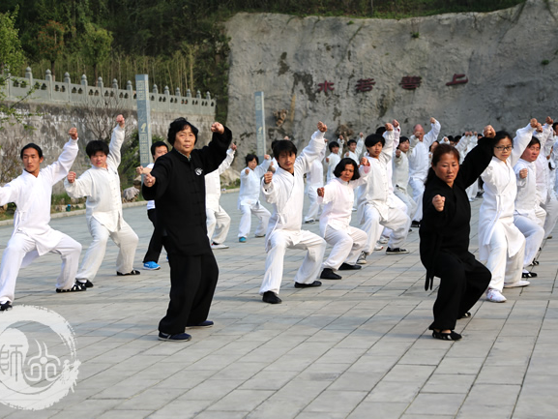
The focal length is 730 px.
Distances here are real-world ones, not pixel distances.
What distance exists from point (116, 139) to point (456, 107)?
89.6ft

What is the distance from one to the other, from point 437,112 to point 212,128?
2954cm

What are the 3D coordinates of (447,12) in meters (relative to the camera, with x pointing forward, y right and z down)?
(36.28, 8.38, -9.82)

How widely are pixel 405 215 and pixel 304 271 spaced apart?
9.69 ft

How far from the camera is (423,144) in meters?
14.5

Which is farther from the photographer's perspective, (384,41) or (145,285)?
(384,41)

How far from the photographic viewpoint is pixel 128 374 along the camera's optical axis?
477 centimetres

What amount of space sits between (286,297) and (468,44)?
29829 mm

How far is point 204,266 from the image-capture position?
5.88 metres

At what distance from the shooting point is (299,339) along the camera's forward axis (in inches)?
218

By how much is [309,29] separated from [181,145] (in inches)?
1278

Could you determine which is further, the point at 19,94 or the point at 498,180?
the point at 19,94

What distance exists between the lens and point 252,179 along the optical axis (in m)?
12.9

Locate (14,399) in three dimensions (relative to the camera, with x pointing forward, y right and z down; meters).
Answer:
(4.30, -1.57, 1.12)

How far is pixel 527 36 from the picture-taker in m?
33.4

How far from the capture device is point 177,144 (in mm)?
5876

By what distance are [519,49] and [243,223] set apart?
986 inches

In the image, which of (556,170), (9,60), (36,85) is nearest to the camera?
(556,170)

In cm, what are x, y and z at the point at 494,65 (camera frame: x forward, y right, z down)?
(3372, 998, -667)

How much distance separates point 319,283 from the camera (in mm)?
7935

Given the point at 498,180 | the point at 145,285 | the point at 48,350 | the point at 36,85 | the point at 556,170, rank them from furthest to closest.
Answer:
the point at 36,85
the point at 556,170
the point at 145,285
the point at 498,180
the point at 48,350

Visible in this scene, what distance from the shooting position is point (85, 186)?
8.75 meters
